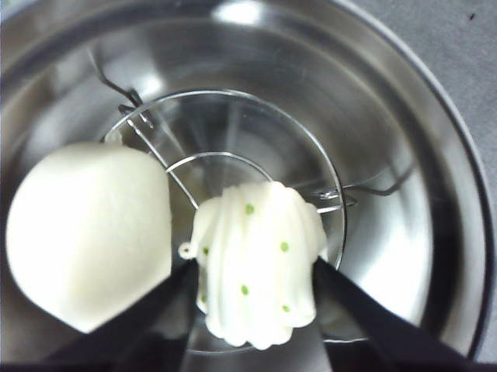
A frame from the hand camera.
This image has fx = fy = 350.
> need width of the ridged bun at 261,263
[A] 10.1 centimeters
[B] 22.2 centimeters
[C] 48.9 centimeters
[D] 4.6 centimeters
D
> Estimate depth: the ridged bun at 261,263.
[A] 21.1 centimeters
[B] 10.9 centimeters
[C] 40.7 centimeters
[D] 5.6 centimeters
B
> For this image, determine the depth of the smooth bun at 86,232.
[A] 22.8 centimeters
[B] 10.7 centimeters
B
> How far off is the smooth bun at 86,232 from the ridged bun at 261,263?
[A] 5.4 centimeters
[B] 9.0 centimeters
A
